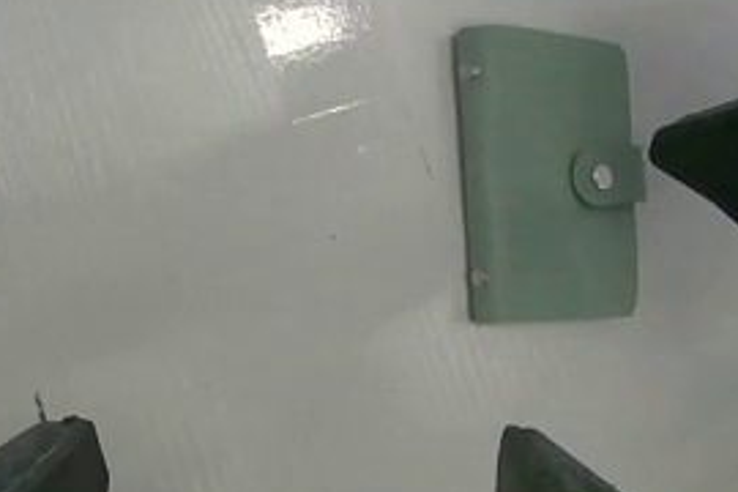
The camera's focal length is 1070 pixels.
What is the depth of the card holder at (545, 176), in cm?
38.7
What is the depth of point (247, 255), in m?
0.33
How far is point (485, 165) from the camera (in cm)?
37.2
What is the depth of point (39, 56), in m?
0.30
